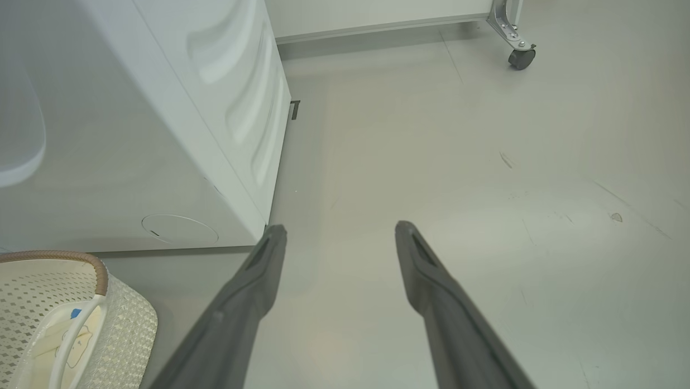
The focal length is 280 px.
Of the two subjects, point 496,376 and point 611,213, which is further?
point 611,213

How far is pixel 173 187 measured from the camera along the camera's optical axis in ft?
1.085

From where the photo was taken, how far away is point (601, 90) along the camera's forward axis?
2.117 feet

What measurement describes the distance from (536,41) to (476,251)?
731mm

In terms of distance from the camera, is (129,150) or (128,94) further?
(129,150)

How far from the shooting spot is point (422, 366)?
0.360 meters

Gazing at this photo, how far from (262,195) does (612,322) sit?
543mm

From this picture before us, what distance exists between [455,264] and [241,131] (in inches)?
15.11

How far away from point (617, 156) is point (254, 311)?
720 millimetres

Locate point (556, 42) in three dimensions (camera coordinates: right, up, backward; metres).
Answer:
(0.611, 0.439, -0.786)

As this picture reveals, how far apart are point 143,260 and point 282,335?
1.014 ft

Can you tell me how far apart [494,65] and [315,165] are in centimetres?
57.0

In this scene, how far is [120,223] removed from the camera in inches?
15.86

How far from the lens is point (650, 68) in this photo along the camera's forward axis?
67.4cm

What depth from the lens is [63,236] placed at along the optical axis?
440mm

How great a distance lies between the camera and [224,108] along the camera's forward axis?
356 mm

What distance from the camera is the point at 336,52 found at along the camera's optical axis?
88.2 centimetres

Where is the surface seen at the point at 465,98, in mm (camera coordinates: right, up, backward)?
(295, 234, -679)

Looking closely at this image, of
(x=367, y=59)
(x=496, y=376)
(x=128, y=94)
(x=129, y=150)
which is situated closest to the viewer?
(x=496, y=376)

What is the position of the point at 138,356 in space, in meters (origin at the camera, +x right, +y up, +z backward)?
(-0.280, -0.220, -0.363)

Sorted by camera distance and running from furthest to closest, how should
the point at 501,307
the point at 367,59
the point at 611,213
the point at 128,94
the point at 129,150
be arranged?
the point at 367,59, the point at 611,213, the point at 501,307, the point at 129,150, the point at 128,94

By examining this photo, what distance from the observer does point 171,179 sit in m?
0.318

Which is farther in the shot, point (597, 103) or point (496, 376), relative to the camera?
point (597, 103)
